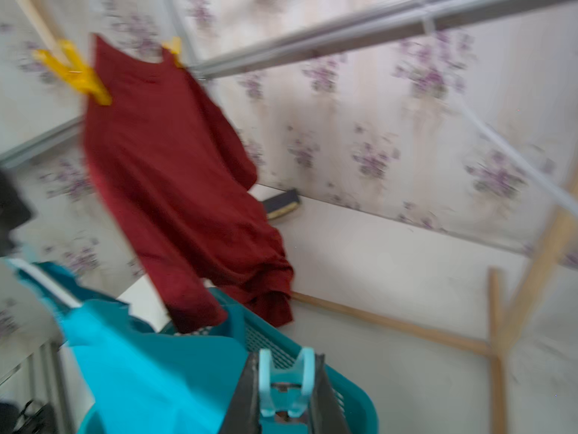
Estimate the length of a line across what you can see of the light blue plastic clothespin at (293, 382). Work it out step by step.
Physical size ≈ 1.6 cm
Opposite edges: (258, 382), (313, 382)
Apparent size = 313 − 258 = 55 px
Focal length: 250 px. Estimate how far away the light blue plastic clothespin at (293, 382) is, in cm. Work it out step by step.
Distance from the camera = focal length × physical size / apparent size = 250 × 1.6 / 55 = 7.3 cm
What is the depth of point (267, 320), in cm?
48.6
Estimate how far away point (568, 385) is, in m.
0.31
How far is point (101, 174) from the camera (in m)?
0.22
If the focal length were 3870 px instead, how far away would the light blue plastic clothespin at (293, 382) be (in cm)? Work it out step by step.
Distance from the camera = focal length × physical size / apparent size = 3870 × 1.6 / 55 = 112.6 cm
